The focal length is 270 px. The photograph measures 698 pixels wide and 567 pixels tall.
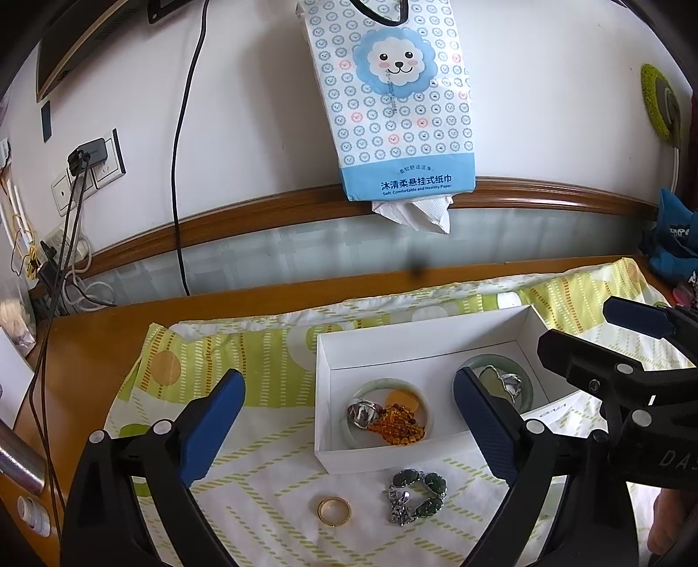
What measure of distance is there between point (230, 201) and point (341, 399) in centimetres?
31.0

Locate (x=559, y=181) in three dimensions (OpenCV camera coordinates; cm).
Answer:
(35.7, -19.7, 32.2)

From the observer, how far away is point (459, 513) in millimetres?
118

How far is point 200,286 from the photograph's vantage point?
41.3 cm

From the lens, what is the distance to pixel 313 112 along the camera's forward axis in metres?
0.28

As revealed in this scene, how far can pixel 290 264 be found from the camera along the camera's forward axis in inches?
15.94

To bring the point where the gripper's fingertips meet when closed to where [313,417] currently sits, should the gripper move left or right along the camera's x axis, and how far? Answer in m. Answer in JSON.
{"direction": "left", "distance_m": 0.027}

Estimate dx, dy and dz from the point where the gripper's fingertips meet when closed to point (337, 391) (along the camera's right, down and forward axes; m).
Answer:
(-0.009, 0.042, 0.078)

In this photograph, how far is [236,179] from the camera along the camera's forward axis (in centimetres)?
32.9

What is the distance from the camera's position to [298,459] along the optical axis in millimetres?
163

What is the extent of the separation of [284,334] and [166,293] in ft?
1.07

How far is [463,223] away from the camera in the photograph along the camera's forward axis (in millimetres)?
380

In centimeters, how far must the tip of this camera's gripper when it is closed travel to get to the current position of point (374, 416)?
6.4

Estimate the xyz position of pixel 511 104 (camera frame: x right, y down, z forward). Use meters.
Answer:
(0.236, -0.279, 0.260)

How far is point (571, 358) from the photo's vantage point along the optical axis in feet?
0.27

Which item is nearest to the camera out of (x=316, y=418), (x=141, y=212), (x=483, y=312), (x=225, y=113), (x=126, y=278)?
(x=316, y=418)

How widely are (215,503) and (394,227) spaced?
38.9 centimetres

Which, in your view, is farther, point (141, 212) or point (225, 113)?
point (141, 212)

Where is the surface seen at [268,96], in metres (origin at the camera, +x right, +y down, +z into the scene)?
(-0.105, -0.259, 0.265)

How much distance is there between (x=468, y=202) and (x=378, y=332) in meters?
0.23

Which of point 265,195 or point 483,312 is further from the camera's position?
point 265,195

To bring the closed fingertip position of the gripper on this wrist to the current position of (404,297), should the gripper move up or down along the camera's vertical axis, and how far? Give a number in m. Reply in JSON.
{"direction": "up", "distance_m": 0.034}

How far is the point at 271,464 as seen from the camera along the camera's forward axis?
159 millimetres

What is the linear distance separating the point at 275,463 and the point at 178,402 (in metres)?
0.11

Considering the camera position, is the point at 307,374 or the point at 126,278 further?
the point at 126,278

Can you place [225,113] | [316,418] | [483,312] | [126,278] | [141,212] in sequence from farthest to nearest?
[126,278] > [141,212] > [225,113] > [483,312] > [316,418]

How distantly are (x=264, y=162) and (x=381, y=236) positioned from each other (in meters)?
0.20
